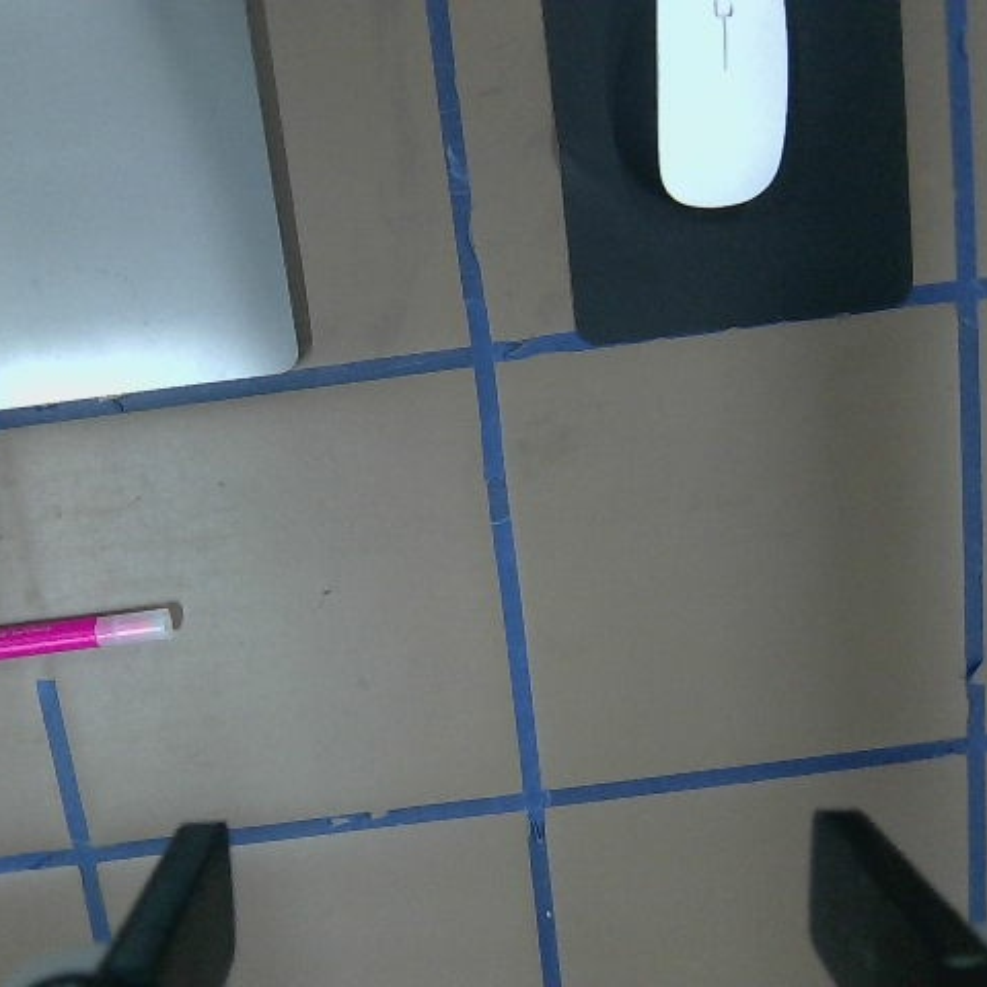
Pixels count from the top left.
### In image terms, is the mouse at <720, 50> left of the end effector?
No

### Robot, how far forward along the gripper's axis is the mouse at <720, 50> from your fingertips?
That'd be 28.2 cm.

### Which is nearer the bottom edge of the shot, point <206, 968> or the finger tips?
Point <206, 968> is nearer the bottom of the shot than the finger tips.

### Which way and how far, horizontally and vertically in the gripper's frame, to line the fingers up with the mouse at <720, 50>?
Move 10.7 cm right and 22.1 cm up.

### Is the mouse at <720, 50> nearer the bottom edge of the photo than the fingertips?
No.

